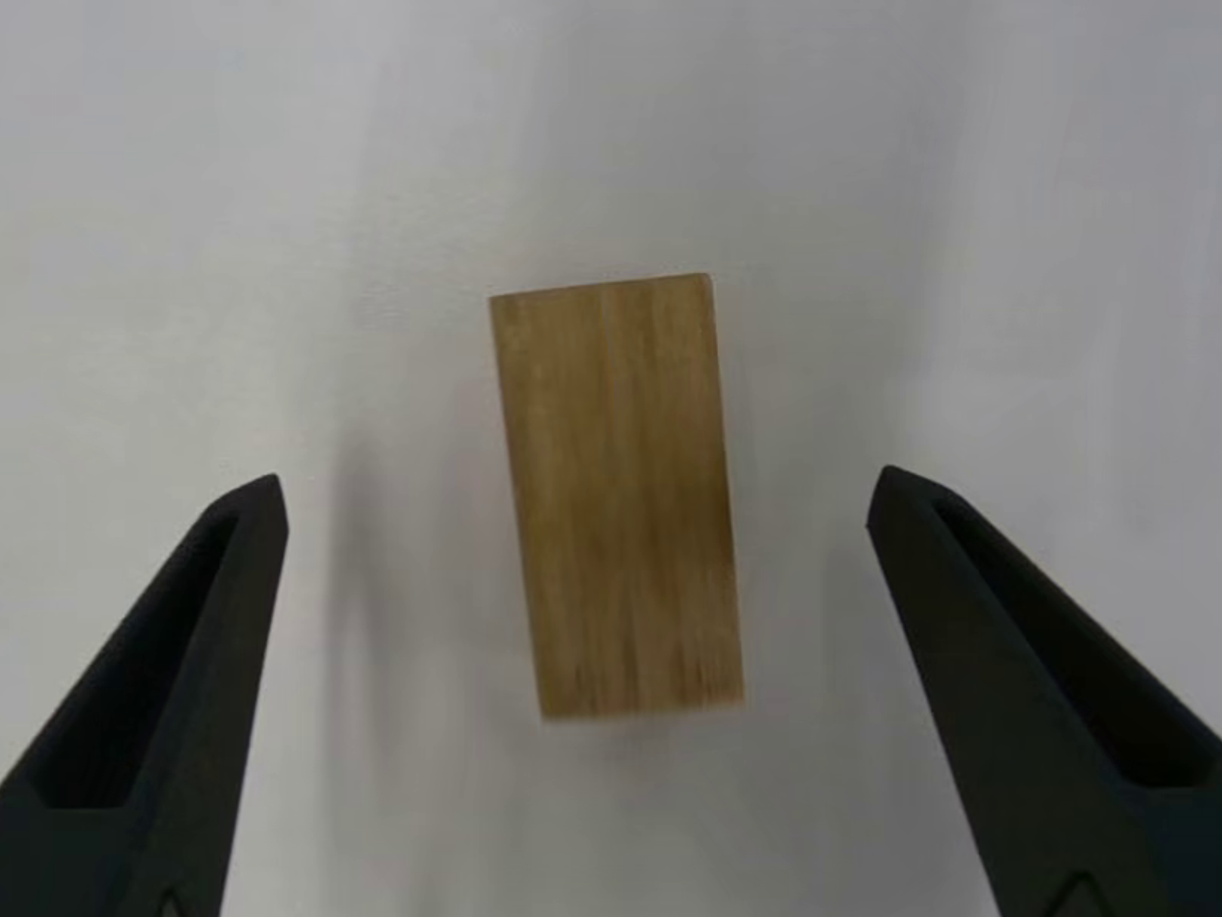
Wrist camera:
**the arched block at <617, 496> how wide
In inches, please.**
1.1 in

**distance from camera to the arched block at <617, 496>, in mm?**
122 mm

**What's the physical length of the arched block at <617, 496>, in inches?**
2.2 in

